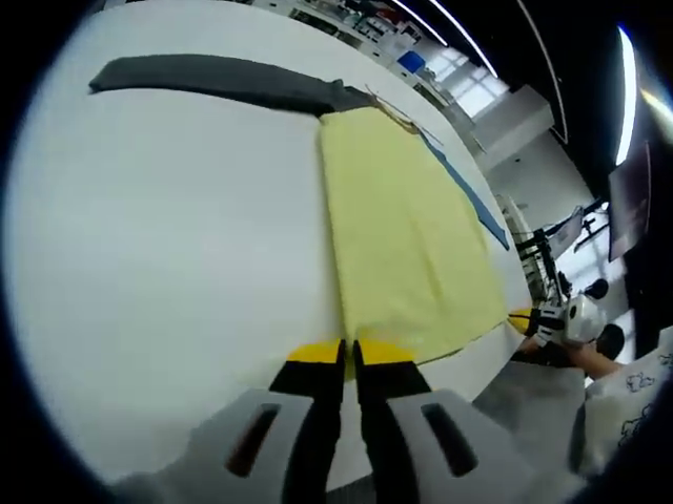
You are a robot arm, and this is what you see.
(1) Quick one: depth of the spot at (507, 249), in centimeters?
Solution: roughly 53.9 cm
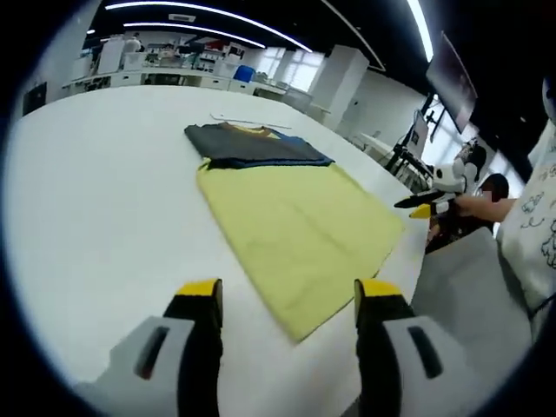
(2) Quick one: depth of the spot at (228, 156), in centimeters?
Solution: roughly 27.8 cm
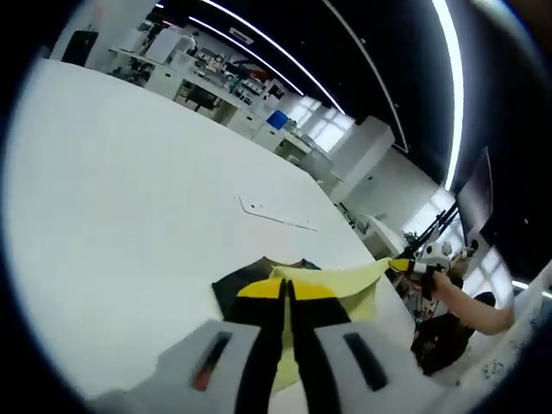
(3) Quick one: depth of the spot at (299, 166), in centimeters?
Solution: roughly 281.8 cm
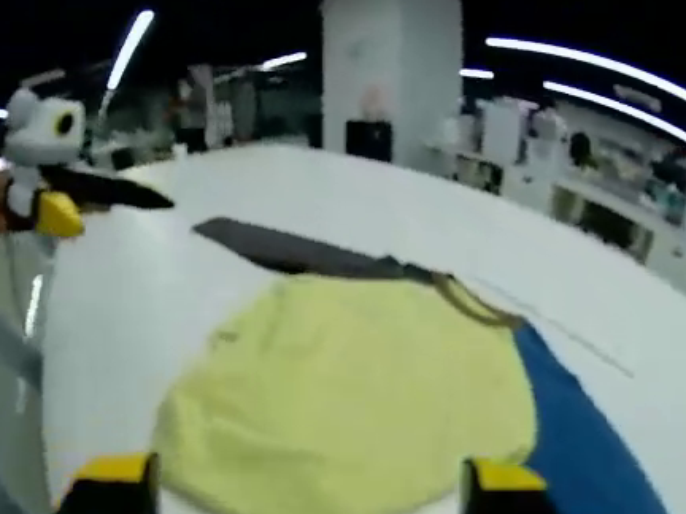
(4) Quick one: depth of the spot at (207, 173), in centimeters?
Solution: roughly 108.0 cm
